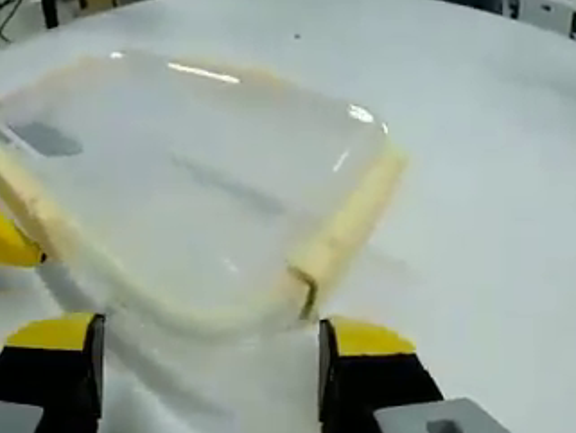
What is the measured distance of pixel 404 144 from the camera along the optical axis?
263 millimetres

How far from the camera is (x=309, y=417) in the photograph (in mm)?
124

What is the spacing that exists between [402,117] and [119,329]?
0.254m

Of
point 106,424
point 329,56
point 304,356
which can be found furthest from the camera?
point 329,56

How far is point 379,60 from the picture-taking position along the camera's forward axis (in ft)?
1.322

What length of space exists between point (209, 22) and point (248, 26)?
74 mm

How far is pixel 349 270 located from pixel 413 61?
0.326m

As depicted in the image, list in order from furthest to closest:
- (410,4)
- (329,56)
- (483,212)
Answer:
(410,4)
(329,56)
(483,212)

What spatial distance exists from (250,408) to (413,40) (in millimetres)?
506

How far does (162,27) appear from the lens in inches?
20.16

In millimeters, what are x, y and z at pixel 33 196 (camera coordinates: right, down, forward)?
(-86, -4, 109)

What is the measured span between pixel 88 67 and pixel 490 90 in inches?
14.94

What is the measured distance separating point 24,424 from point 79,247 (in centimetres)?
6.3

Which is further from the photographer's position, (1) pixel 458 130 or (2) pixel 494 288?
(1) pixel 458 130

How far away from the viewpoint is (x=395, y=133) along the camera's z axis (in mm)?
273

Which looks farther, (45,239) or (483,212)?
(483,212)

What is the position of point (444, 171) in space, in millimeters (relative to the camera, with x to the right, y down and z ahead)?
(105, -26, 239)

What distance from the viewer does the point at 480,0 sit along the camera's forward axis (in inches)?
70.95

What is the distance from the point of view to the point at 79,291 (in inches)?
6.09

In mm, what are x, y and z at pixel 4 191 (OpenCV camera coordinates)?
(-110, -6, 120)

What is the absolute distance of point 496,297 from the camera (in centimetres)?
16.4

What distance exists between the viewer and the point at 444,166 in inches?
9.61
